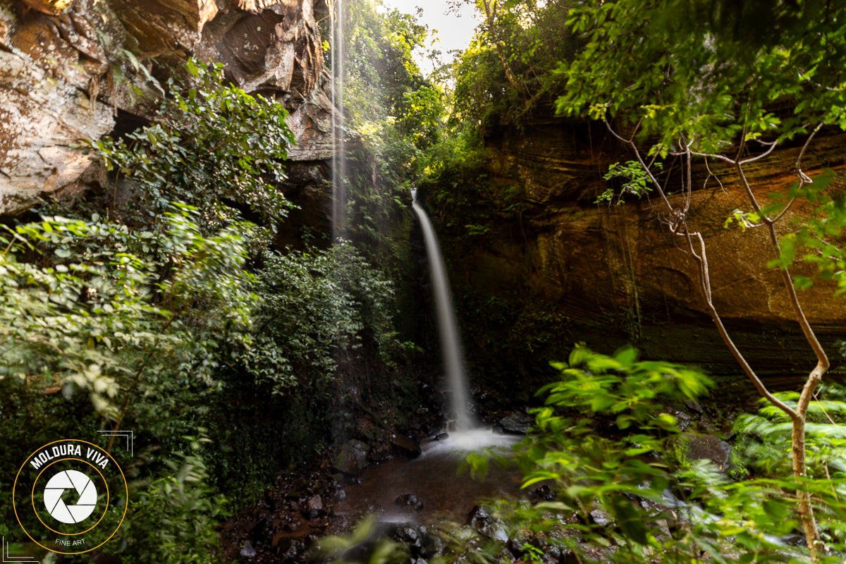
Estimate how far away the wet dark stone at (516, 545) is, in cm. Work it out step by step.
Edge pixels: (508, 548), (527, 533)
Real size ≈ 29.4 cm
Apparent size = √((527 − 508)² + (548 − 533)²) = 24 px
Focal length ≈ 350 px
Depth = focal length × real size / apparent size = 350 × 29.4 / 24 = 428.8 cm
